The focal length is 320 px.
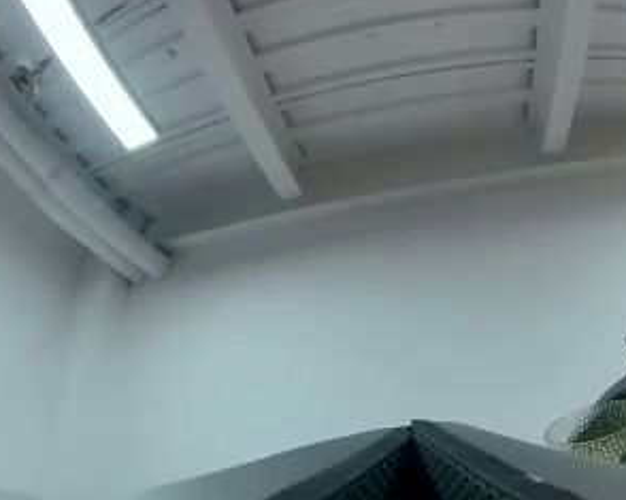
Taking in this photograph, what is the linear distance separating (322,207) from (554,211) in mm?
1327

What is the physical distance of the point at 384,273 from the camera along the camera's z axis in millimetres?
1643

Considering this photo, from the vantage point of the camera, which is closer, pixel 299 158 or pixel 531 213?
pixel 531 213

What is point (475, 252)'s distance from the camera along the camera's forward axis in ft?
4.840

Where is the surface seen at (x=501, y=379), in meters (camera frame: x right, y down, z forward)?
(0.750, 0.552, 1.106)

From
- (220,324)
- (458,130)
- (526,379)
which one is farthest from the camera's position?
(220,324)

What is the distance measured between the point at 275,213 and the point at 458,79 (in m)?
1.315

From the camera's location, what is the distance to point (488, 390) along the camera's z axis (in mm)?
1109

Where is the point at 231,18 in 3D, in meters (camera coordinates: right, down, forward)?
(-0.421, -1.021, 1.315)

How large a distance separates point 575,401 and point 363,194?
1.481 metres

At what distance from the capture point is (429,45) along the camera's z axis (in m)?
1.341

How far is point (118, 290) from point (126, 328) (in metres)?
0.273

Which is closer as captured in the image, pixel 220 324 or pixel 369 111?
pixel 369 111

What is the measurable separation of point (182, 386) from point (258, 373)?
1.706 ft

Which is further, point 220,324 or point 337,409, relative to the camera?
point 220,324

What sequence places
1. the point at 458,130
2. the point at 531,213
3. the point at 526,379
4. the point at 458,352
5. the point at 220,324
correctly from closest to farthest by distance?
the point at 526,379, the point at 458,352, the point at 531,213, the point at 458,130, the point at 220,324

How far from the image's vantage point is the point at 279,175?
1.777 metres

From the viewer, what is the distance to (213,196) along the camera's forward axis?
2335 mm

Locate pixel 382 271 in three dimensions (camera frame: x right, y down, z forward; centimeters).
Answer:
(35.7, 11.2, 165.8)

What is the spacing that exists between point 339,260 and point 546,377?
120.8 centimetres

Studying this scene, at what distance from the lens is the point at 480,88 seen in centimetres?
145.2

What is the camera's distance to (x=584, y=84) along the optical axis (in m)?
1.243

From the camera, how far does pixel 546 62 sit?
113.3 cm
